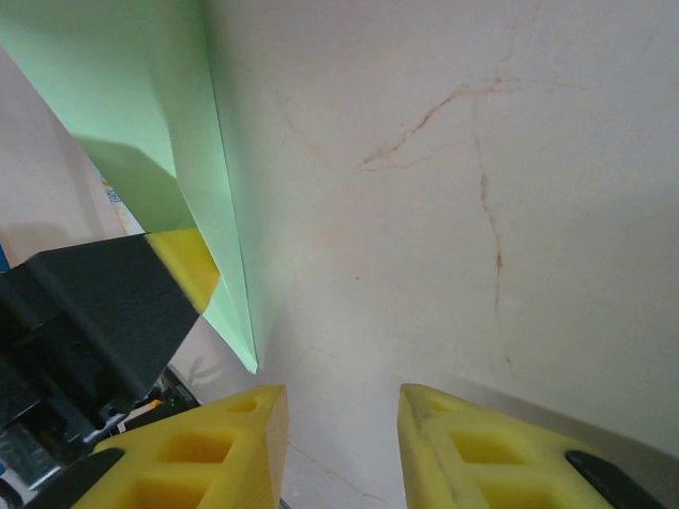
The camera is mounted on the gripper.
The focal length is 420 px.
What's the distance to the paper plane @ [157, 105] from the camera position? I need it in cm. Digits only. 16.0
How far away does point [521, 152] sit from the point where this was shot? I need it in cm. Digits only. 7.7
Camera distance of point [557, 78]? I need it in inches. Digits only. 2.7
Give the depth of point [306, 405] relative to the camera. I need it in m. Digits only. 0.198
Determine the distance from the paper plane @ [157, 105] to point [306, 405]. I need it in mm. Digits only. 145
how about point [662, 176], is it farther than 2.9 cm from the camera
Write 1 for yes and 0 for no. 1
